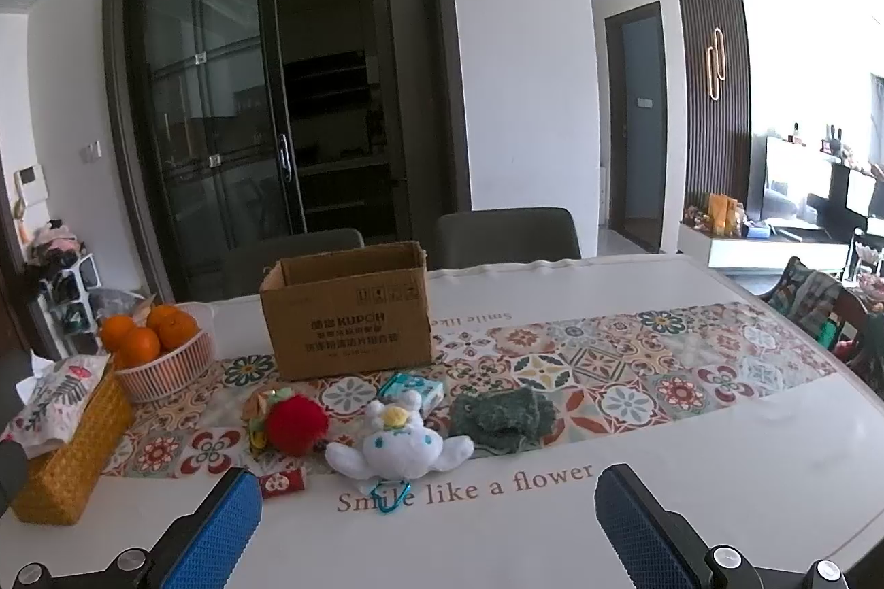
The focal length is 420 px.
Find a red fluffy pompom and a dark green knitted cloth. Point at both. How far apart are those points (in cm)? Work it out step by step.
Red fluffy pompom: pixel (297, 423), depth ~ 46.1 cm
Dark green knitted cloth: pixel (505, 423), depth ~ 45.8 cm
Offset across the image ~ 23.6 cm
Depth offset = 46.1 - 45.8 = 0.3 cm
Total distance = sqrt(offset across the image**2 + depth offset**2) = sqrt(23.6**2 + 0.3**2) = 23.6 cm
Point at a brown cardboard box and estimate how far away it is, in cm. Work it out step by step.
Position in the image: (339, 313)
Edges: (266, 320), (427, 302)
Span in pixels = sqrt((427 - 266)**2 + (320 - 302)**2) = 162 px
Real span ~ 22.7 cm
Depth = focal length * real span / span in pixels = 420 * 22.7 / 162 = 58.9 cm
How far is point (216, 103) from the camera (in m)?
1.44
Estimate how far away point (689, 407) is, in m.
0.48
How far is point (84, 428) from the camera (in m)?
0.43
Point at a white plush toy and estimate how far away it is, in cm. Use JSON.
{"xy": [399, 447], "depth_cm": 41.3}
